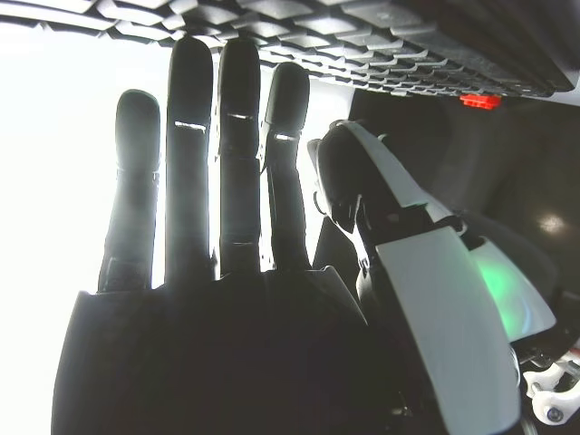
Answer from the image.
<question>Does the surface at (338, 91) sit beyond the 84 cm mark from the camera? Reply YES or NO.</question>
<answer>NO</answer>
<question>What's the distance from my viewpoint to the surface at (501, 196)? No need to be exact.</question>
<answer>about 46 cm</answer>
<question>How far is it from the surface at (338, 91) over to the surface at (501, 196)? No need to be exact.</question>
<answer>about 32 cm</answer>
